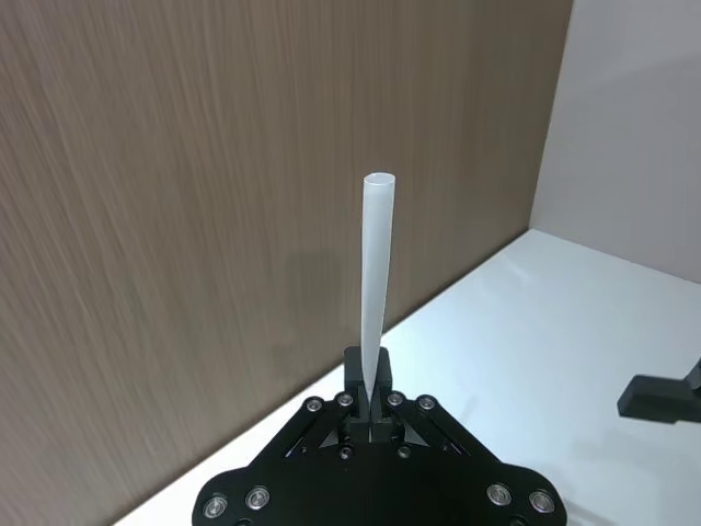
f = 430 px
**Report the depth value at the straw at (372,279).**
5.6 inches.

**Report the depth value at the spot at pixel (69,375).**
9.3 inches.

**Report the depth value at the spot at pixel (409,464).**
4.6 inches.

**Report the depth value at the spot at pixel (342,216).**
14.1 inches.

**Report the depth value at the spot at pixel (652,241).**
20.5 inches.

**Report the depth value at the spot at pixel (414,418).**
5.6 inches.

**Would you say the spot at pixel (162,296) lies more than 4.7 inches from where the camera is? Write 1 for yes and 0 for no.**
1

